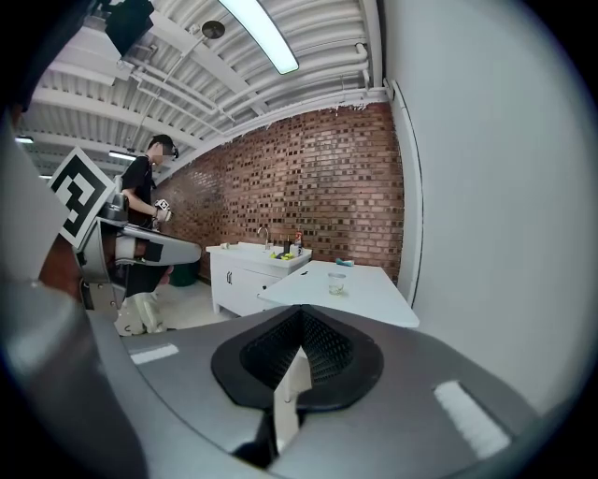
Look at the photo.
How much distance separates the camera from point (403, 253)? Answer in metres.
~1.048 m
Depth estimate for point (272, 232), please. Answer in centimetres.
~161.3 cm
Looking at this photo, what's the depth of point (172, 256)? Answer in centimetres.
~12.0 cm
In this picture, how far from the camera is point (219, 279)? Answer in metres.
~1.332 m
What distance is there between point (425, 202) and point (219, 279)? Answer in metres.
~1.858 m
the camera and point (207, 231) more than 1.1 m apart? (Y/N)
Y
